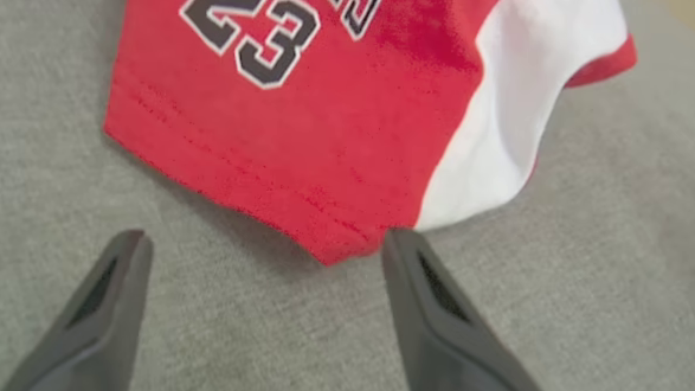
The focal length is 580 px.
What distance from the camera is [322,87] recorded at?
6.51 inches

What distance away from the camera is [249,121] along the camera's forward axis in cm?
15.8

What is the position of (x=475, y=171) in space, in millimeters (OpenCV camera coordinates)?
(37, -7, 180)

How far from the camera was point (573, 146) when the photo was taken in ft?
0.92

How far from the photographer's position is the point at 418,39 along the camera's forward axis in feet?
0.57

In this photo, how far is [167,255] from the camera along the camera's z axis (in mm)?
142

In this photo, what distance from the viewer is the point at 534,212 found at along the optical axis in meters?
0.23

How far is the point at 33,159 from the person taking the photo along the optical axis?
0.457ft

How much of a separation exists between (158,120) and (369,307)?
0.08 meters

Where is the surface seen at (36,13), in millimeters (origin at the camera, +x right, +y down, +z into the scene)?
(-100, -59, 174)

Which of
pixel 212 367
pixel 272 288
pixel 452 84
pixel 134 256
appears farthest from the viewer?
pixel 452 84

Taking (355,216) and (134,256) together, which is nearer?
(134,256)

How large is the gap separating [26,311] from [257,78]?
8.5 cm

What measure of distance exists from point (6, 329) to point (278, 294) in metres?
0.07

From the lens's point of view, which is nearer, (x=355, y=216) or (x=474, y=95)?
(x=355, y=216)

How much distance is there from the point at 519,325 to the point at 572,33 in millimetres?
91

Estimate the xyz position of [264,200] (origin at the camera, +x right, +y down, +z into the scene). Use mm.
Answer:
(-22, 2, 151)

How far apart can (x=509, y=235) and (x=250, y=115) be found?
107 millimetres

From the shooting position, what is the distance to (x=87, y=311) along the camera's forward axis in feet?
0.27

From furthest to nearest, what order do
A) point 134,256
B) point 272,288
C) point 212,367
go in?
1. point 272,288
2. point 212,367
3. point 134,256

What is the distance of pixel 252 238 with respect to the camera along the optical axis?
15.9 centimetres

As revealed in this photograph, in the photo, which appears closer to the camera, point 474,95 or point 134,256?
point 134,256

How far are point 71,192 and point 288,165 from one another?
5.7cm
